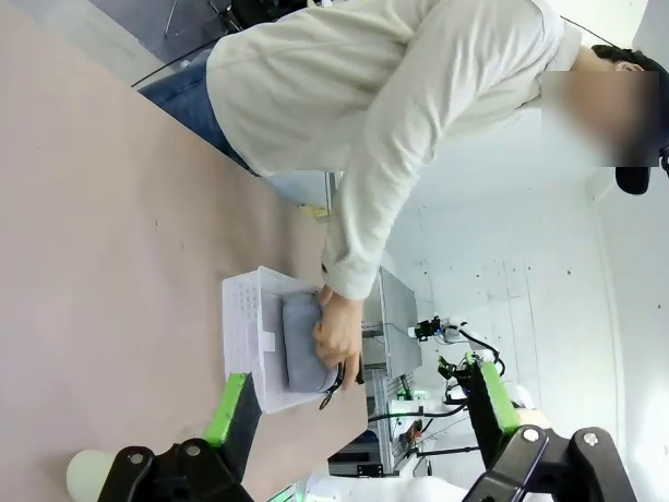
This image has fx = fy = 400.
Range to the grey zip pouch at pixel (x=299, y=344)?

0.73 m

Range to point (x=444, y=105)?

0.50 m

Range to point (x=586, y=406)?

2.75 m

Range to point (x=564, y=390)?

2.87 m

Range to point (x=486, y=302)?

3.30 m

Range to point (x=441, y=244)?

3.54 m

